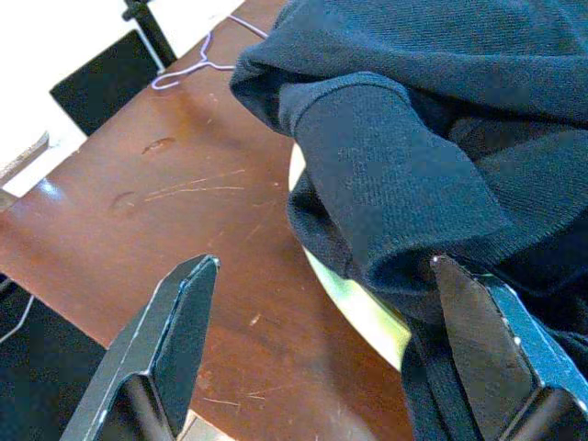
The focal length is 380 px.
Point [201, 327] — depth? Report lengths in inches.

3.7 in, roughly.

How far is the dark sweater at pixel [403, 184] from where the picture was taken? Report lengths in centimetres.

I'd estimate 10.1 cm.

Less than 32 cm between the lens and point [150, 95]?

no

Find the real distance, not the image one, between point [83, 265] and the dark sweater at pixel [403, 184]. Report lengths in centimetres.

Looks like 38.5 cm.

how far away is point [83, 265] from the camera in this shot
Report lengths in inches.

Point [83, 265] sits about 15.2 in away.

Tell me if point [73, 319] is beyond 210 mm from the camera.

yes

